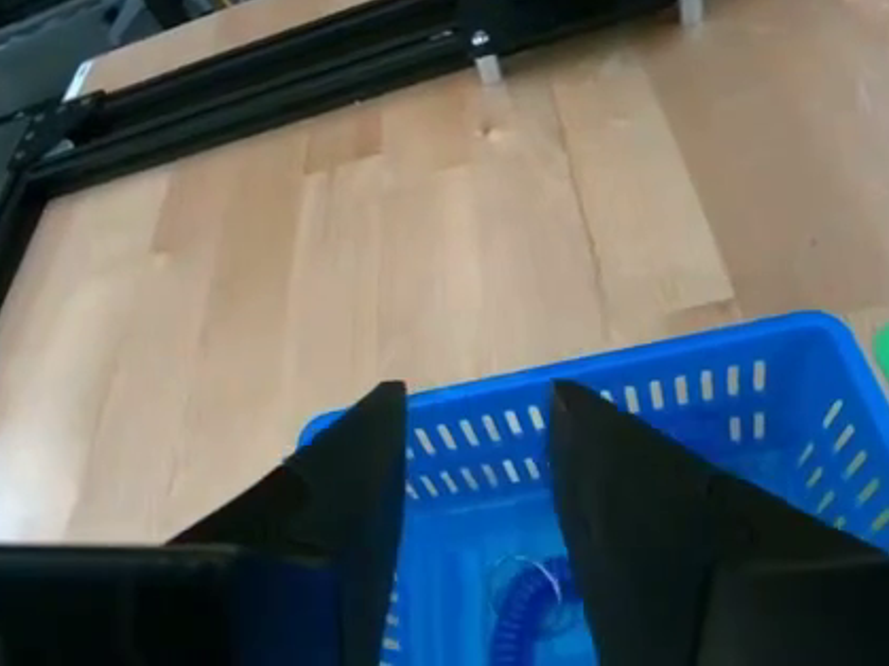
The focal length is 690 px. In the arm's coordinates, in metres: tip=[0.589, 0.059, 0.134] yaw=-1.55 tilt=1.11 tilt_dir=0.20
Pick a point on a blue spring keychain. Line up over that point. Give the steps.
Blue spring keychain: at (527, 592)
Spot straight below the gripper: (605, 632)
Offset right in the picture ≈ -0.021 m
Offset up in the picture ≈ 0.011 m
Picture right, in the arm's axes = (cos(yaw), sin(yaw)) = (cos(-1.55), sin(-1.55)) = (0.021, -1.000)
Picture up, in the arm's axes = (-sin(yaw), cos(yaw)) = (1.000, 0.021)
Move = offset right × picture right + offset up × picture up = -0.021 × (0.021, -1.000) + 0.011 × (1.000, 0.021) = (0.011, 0.021) m
Target = tip + move = (0.589, 0.059) + (0.011, 0.021) = (0.600, 0.080) m
Distance to move = √(0.011² + 0.021²) = 0.024 m
Lined up to begin with (within 0.02 m)? 0.024 ≥ 0.02, so no
